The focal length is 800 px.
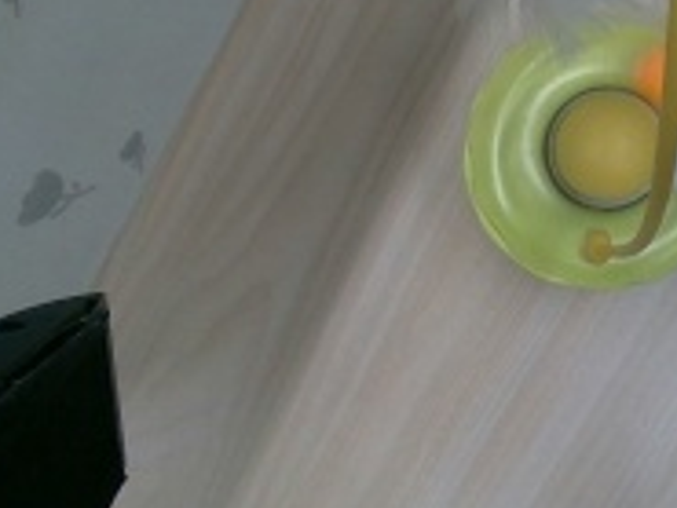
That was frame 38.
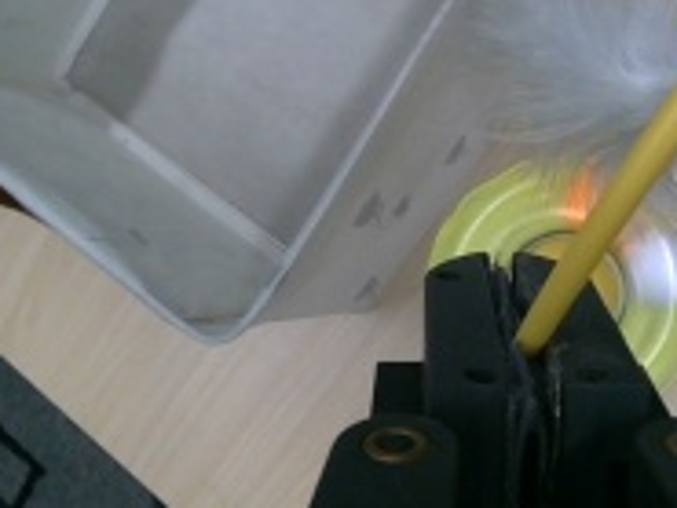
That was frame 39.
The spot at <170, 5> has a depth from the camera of 54 cm.
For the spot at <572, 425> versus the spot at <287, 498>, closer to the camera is the spot at <572, 425>.
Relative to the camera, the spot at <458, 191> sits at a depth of 47 cm.
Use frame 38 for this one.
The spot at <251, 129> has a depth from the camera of 31 cm.
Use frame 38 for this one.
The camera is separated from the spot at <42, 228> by 26 cm.
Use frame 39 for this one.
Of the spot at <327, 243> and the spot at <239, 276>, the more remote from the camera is the spot at <239, 276>.
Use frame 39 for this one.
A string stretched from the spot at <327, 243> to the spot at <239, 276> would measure 12 cm.
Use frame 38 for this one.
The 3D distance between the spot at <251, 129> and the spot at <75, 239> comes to 8 cm.
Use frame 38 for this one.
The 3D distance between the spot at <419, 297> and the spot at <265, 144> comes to 8 cm.
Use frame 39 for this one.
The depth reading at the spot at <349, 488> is 7 cm.
